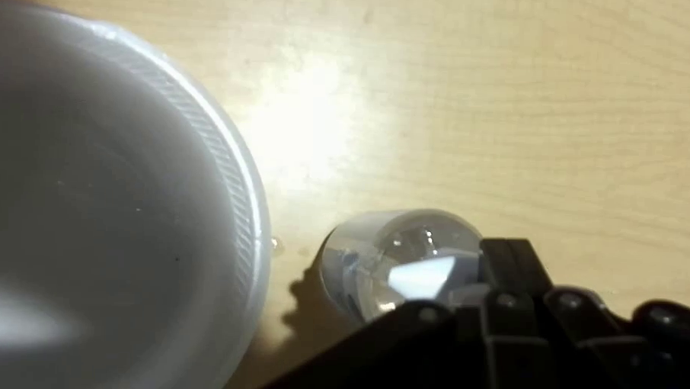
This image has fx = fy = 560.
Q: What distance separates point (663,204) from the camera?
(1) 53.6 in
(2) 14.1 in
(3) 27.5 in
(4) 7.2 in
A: 2
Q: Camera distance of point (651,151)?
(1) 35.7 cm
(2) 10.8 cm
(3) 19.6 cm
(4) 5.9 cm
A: 1
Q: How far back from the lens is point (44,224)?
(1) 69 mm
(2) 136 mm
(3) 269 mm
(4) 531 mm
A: 3
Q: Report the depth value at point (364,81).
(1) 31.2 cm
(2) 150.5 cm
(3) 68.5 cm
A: 1
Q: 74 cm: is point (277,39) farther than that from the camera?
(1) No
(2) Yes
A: 1
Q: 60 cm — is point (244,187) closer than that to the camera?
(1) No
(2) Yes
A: 2
